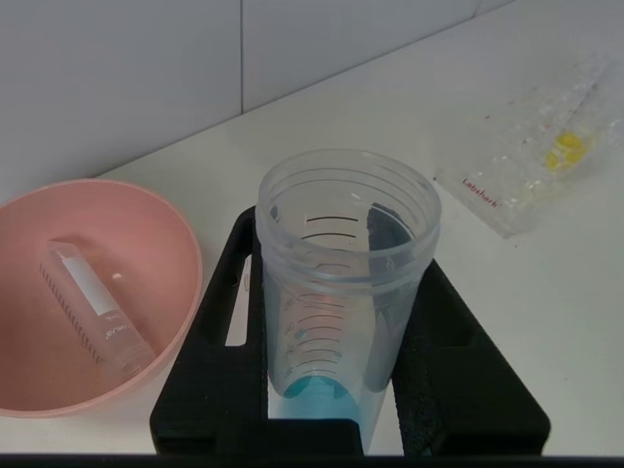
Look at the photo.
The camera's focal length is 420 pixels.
### How much farther than the surface at (x=190, y=29) is the surface at (x=479, y=67) from the camera? I need it in cm. Return JSON.
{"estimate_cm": 21.3}

### How much farther than the surface at (x=33, y=121) is the surface at (x=459, y=38) from the camera? I need it in cm. Return JSON.
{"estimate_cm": 28.6}

### How much farther than the surface at (x=38, y=380) is the surface at (x=185, y=204) from the camera? I need it in cm. Return JSON.
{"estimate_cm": 11.8}

### How far away does the surface at (x=66, y=154) sit from the point where this was shot? I need it in cm. Return JSON.
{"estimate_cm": 33.1}

